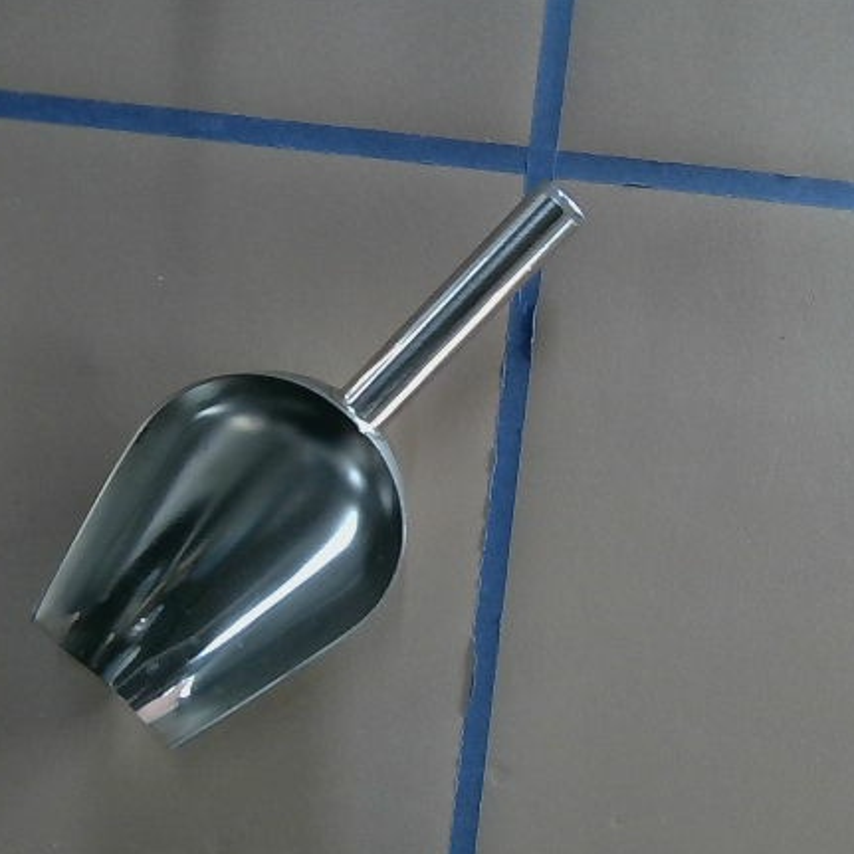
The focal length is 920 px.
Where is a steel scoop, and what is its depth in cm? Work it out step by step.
Location: (234, 551)
Edge pixels: (107, 684), (558, 186)
Span in the image = sqrt((558 - 107)**2 + (684 - 186)**2) = 672 px
Physical span ~ 23.5 cm
Depth = focal length * physical span / span in the image = 920 * 23.5 / 672 = 32.2 cm
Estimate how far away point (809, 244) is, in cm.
33.7
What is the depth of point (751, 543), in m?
0.34
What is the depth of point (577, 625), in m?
0.35
